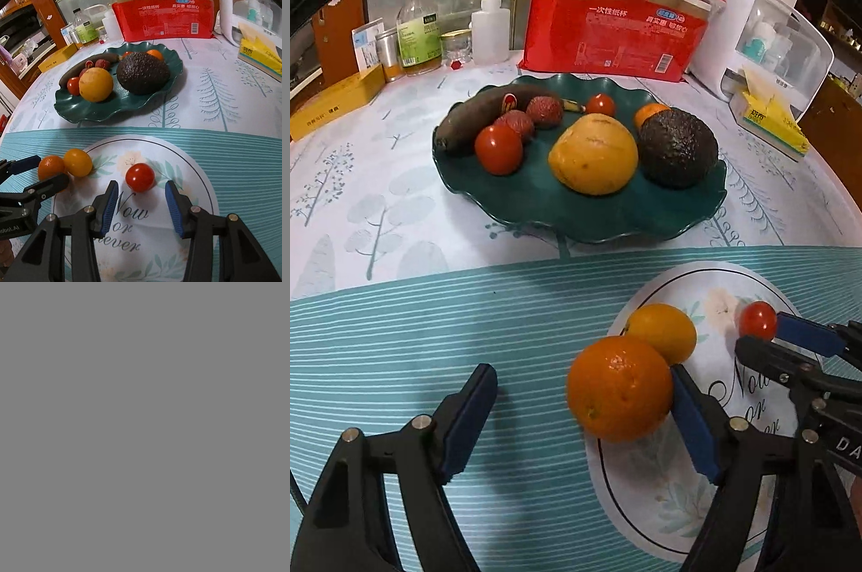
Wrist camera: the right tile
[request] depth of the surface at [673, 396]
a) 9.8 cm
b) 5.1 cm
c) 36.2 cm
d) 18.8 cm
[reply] a
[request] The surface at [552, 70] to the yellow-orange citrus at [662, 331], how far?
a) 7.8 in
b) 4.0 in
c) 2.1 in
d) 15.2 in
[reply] d
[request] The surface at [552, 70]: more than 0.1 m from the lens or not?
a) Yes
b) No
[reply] a
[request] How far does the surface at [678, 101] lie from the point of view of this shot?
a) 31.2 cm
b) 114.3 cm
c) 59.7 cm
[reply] a
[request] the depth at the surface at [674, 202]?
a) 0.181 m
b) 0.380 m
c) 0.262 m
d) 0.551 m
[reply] a
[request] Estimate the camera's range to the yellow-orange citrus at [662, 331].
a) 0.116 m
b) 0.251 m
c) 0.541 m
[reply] a
